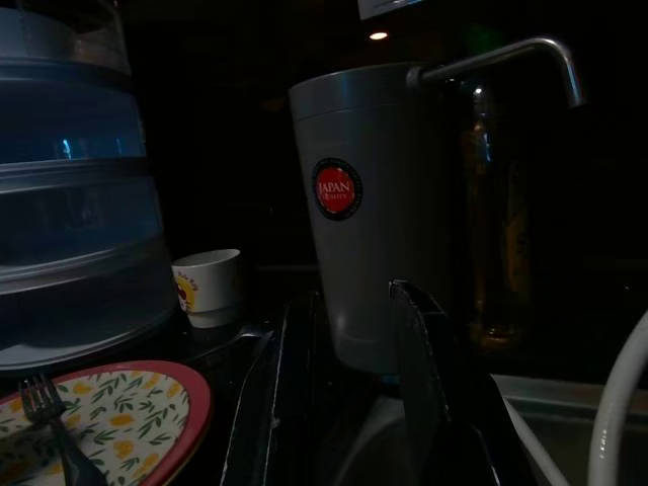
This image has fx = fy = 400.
<question>Plotting raw top-origin pixel (x, y) centers on a standard y-up chart, which point sits nearer the chart's bottom, the grey canister or the cup?</question>
<answer>the grey canister</answer>
<question>In a selfie-style mirrored version of this photo, is the cup on the right side?</question>
<answer>yes</answer>
<question>To pan the camera from the cup toward the grey canister, which way should it turn, right or left?</question>
<answer>right</answer>
<question>With image rows numbered from the top starting at zero, is the row number of the cup smaller than that of the grey canister?</question>
<answer>no</answer>
<question>From the viewpoint of someone looking out from the camera, is the plate seen at (136, 415) on their right or left?</question>
<answer>left</answer>
